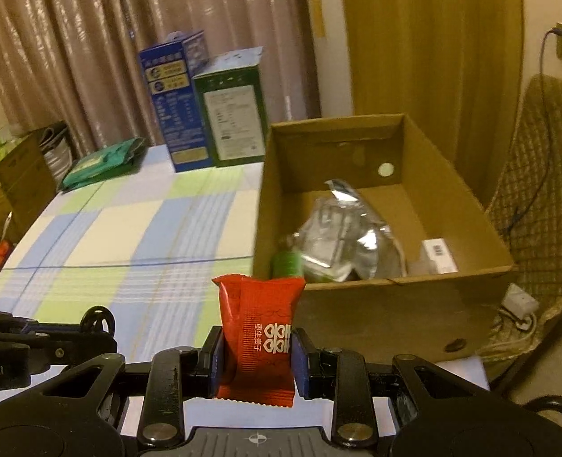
From the camera's viewpoint, the closer of the red snack packet @ (261,340) and the silver foil bag @ (343,237) is the red snack packet.
The segment joining the red snack packet @ (261,340) and the spot at pixel (310,28) has a length of 61 inches.
In this photo, of the small white box @ (439,255) and the spot at pixel (214,195), the more distant one is the spot at pixel (214,195).
The nearer to the camera, of the spot at pixel (142,347) and the spot at pixel (30,74), is the spot at pixel (142,347).
Judging by eye, the spot at pixel (310,28) is 53 inches from the camera.
The spot at pixel (468,79) lies at roughly 28 inches from the camera.
